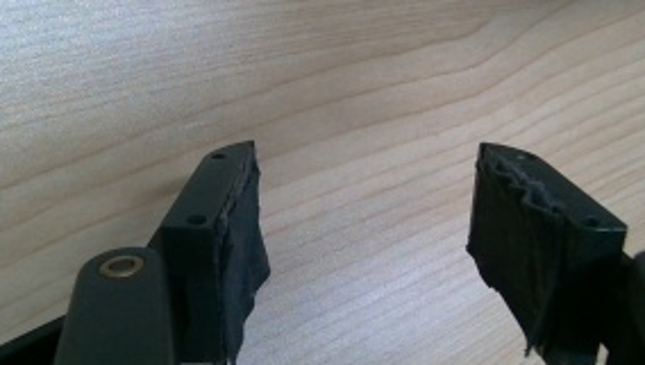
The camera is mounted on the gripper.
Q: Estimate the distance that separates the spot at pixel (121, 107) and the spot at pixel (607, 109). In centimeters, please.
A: 17.0 cm
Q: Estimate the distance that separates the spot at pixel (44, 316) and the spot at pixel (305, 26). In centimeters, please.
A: 9.4 cm
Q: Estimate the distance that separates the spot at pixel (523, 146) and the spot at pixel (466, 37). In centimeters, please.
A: 4.3 cm
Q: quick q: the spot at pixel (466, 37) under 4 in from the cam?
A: no
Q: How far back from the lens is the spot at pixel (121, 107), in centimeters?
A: 11.3 cm
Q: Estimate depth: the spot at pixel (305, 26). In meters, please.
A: 0.131 m
